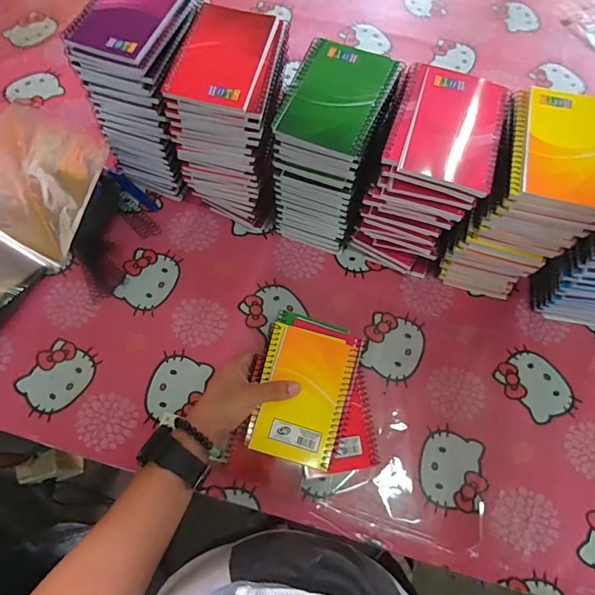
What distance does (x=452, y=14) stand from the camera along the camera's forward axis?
2.417ft

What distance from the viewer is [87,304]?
51.4 cm

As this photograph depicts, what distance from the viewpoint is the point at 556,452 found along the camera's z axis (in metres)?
0.454

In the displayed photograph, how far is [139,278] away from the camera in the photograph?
528 mm

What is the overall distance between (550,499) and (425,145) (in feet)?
1.292

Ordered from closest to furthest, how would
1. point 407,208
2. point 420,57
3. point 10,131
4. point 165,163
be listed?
1. point 407,208
2. point 165,163
3. point 10,131
4. point 420,57

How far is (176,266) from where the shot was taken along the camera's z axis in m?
0.540

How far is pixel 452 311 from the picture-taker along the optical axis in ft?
1.701

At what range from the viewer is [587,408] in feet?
1.553

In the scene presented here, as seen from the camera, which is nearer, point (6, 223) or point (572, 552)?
point (572, 552)

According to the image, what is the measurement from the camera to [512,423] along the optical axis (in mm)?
465

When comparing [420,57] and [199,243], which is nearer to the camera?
[199,243]

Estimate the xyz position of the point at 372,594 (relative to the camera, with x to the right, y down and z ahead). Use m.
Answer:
(0.061, 0.240, 0.325)

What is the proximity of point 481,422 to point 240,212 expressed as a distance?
0.390 m

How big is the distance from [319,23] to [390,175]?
1.619ft

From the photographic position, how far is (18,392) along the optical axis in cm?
47.2

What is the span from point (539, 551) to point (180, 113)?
57.7 cm

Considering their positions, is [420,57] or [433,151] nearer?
[433,151]

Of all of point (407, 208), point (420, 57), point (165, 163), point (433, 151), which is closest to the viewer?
point (433, 151)

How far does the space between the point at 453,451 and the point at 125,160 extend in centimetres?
54.6

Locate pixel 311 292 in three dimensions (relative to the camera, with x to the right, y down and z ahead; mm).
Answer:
(18, -6, 530)

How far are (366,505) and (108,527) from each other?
0.828ft

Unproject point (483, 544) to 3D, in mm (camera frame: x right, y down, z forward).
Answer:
(193, 257, 417)
